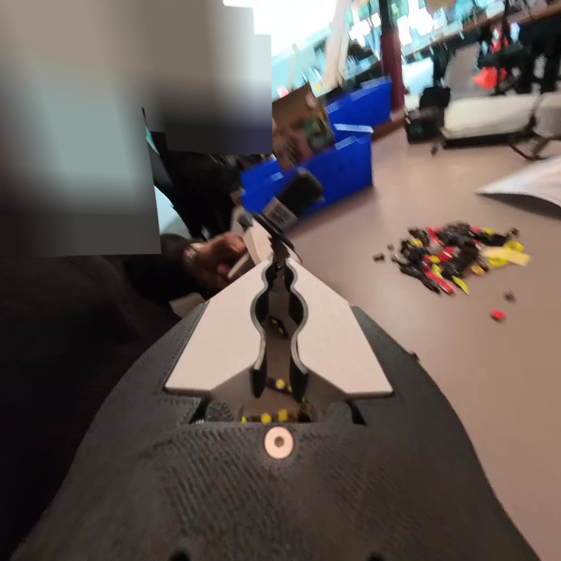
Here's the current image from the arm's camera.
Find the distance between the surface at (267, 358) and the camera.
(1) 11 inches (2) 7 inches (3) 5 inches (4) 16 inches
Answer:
(1)
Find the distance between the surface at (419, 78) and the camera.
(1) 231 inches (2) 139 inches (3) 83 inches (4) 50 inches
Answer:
(2)
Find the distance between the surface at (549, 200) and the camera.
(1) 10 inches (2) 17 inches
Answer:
(1)
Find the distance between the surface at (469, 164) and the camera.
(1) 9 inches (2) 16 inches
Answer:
(2)
